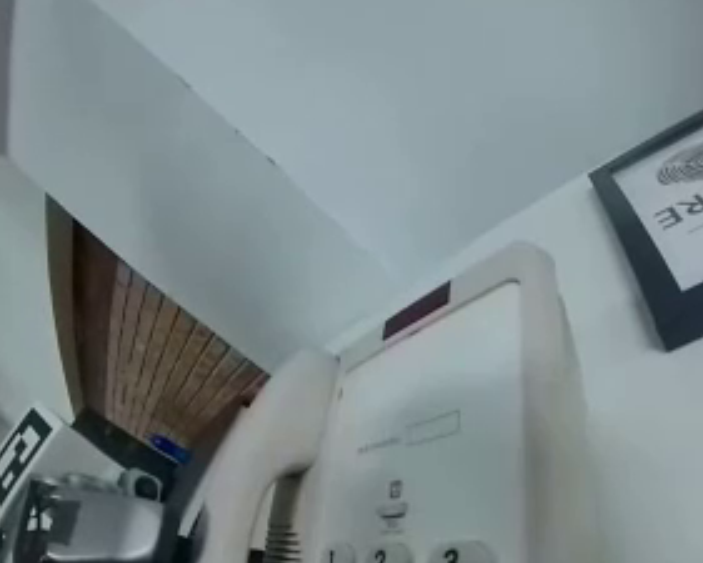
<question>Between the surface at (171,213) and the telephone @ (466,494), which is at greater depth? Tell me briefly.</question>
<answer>The farther one is the surface at (171,213).</answer>
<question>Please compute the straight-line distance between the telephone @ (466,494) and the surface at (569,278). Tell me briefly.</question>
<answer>About 182 mm apart.</answer>
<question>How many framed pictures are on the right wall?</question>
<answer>Just one</answer>
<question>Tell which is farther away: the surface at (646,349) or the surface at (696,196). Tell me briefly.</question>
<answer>Farther: the surface at (696,196)</answer>
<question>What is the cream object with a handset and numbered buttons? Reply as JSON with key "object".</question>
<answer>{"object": "telephone"}</answer>
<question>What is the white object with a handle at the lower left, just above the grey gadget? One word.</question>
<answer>mug</answer>
